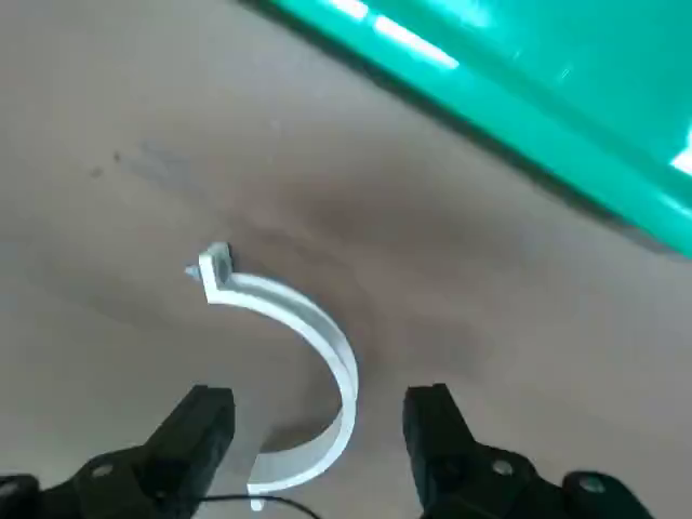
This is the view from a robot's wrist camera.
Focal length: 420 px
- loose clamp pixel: (351, 386)
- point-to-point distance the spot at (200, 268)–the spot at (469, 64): 13 cm
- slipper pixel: Can't see any slipper
